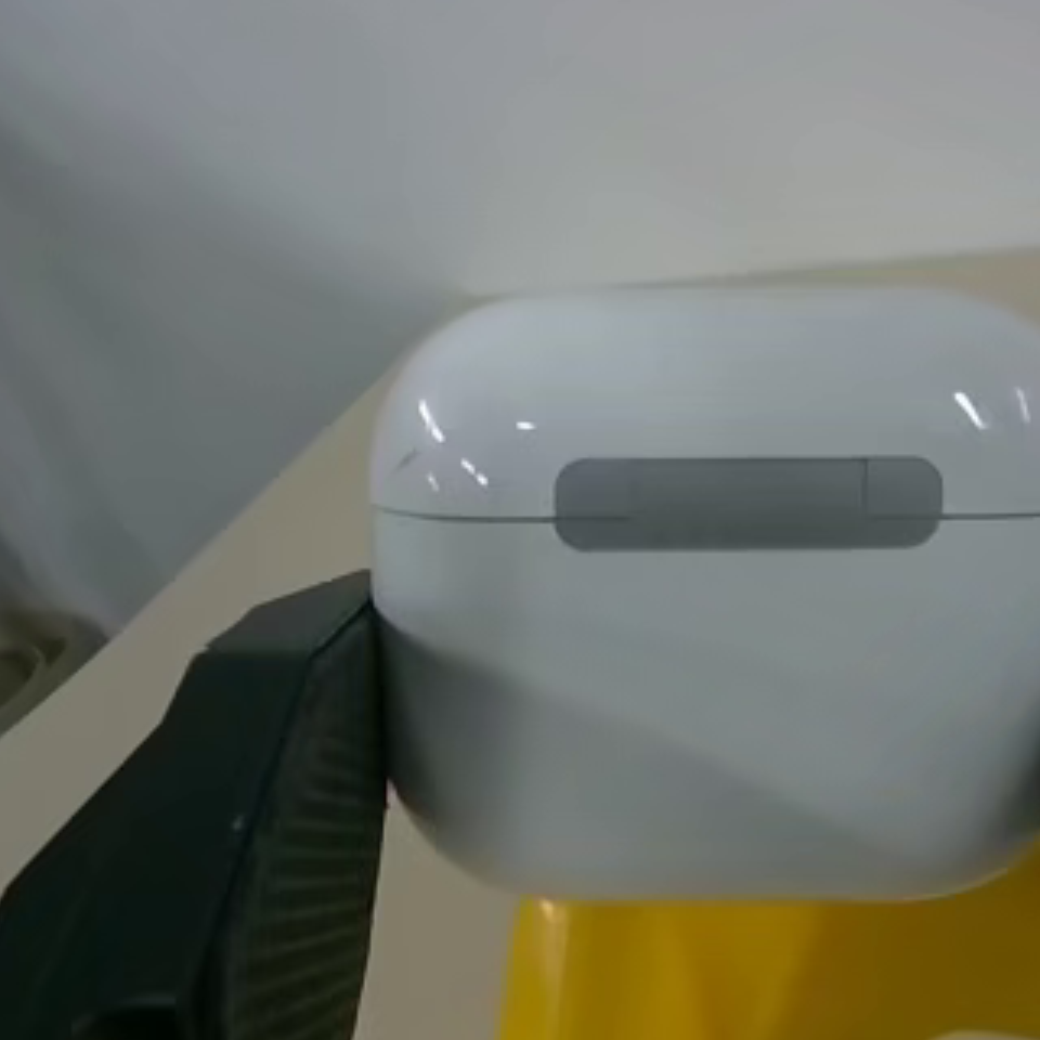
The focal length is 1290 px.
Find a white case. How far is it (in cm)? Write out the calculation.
Pixel: (745, 563)
Endpoints: (741, 290), (741, 898)
Span in pixels = 898 - 290 = 608 px
True span ~ 4.3 cm
Distance from the camera = focal length * true span / span in pixels = 1290 * 4.3 / 608 = 9.1 cm
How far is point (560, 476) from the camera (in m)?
0.086
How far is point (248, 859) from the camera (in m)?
0.064
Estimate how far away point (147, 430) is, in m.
0.909
